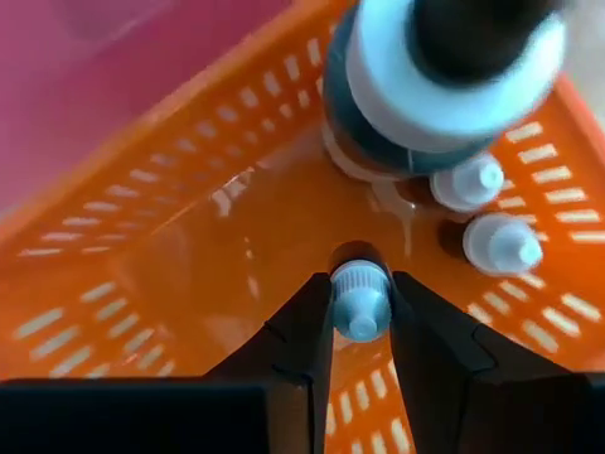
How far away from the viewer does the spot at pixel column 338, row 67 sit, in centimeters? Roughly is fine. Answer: 7 cm
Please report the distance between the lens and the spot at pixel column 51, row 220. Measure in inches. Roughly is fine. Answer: 4 in
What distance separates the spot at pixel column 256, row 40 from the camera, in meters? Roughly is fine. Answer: 0.09 m
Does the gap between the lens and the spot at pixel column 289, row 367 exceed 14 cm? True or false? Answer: false
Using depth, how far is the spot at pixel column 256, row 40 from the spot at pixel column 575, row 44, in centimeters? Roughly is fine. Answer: 12 cm
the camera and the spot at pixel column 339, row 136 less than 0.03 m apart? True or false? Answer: false
